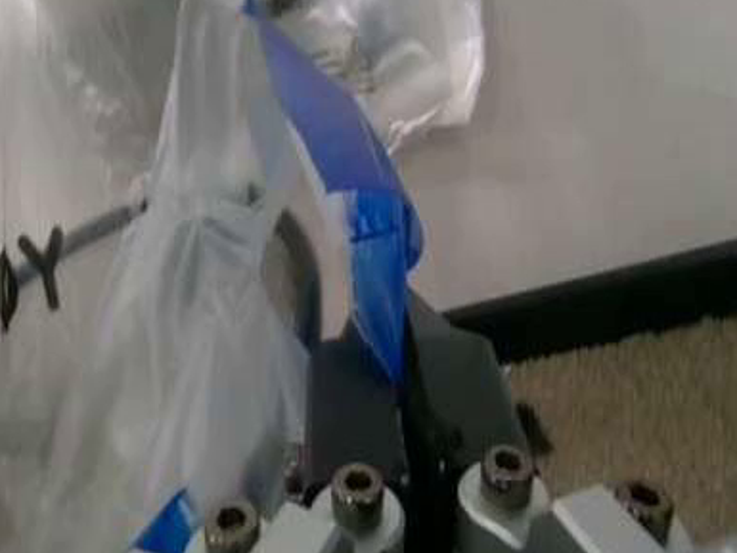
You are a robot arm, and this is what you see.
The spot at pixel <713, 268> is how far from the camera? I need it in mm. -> 462 millimetres.
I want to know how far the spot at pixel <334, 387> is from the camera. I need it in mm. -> 110 millimetres.
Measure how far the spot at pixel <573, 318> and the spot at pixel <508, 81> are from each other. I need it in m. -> 0.154 metres.
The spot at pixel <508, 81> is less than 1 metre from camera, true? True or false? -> True.
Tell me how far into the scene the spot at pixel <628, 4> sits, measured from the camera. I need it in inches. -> 15.8 inches.
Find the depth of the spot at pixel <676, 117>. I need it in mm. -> 426 millimetres.
